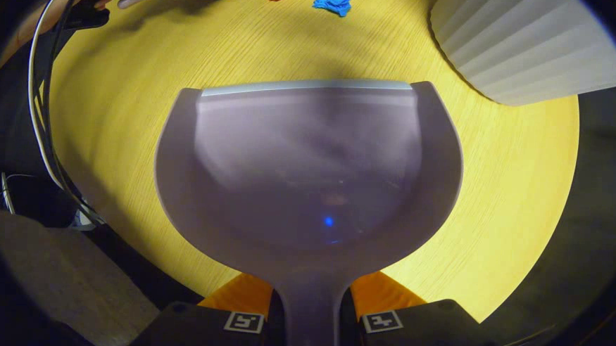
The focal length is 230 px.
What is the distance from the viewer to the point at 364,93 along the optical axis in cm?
16.5

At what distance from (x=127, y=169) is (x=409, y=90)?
0.33m

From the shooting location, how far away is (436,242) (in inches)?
8.44

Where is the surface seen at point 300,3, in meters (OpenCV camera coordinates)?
(-0.011, -0.237, 0.204)

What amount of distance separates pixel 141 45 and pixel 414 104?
372mm

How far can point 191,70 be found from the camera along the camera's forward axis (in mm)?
212

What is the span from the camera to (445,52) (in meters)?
0.18

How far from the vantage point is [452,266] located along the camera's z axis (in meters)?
0.21

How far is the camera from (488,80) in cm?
15.6

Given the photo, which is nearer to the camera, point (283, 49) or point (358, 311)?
point (358, 311)

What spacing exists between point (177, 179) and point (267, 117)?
3.46 inches

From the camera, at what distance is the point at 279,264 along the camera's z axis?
125 millimetres

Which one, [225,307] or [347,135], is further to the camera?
[347,135]

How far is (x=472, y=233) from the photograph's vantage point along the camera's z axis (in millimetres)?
210

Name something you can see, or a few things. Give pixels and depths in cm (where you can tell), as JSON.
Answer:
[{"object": "bin", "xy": [520, 41]}, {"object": "dustpan", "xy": [309, 168], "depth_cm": 17.4}]

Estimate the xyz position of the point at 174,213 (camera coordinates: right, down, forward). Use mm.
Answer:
(-82, 29, 119)

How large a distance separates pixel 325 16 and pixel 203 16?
0.17m
